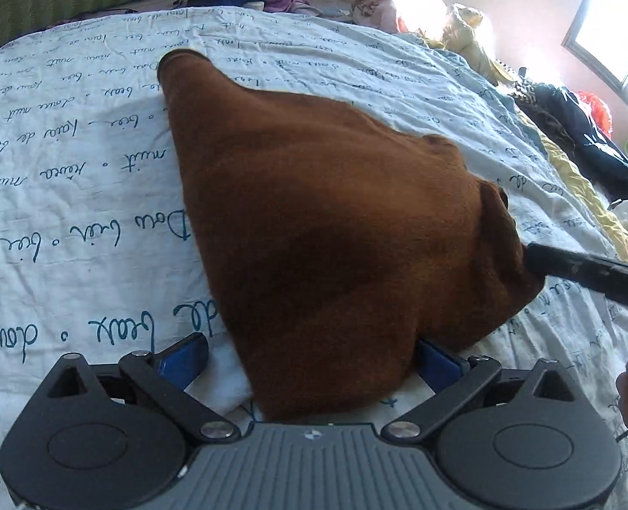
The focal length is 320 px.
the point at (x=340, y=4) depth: 1.281 m
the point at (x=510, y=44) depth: 1.420 m
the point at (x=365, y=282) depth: 0.138 m
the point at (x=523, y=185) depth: 0.310 m
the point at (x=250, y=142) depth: 0.182 m
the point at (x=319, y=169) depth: 0.170 m
